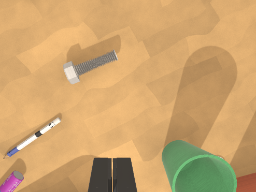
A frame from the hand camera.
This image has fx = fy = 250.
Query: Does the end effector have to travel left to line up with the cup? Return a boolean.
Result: false
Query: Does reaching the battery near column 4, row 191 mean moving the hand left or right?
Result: left
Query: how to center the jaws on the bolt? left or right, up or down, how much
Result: 34 mm to the left, then 15 mm up
